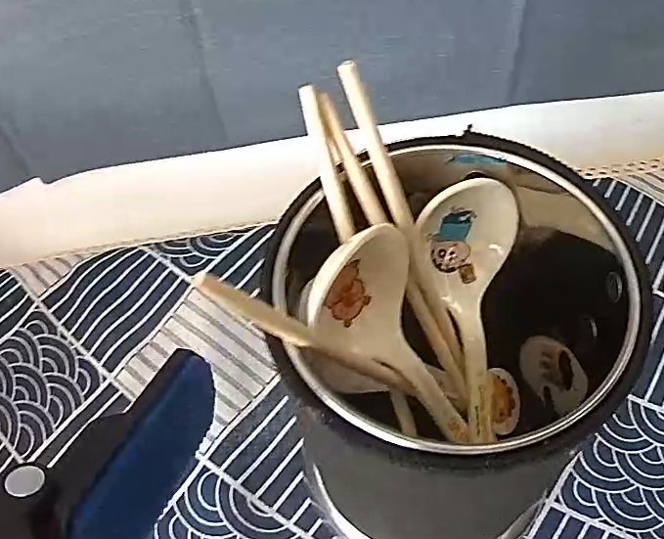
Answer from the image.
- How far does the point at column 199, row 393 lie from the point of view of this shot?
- 11.5 cm or so.
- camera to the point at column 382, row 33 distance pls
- Estimated at 34.4 cm.
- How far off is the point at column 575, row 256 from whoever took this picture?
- The point at column 575, row 256 sits about 17.9 cm away.
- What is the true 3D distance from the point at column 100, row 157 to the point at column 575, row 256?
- My estimate is 33.1 cm.
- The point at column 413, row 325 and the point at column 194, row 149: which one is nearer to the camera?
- The point at column 413, row 325 sits closer.
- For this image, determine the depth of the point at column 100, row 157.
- Looks like 39.6 cm.
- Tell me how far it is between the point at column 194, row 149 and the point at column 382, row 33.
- Roughly 15.1 cm.
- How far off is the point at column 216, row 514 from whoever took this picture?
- 27.4 cm, roughly.
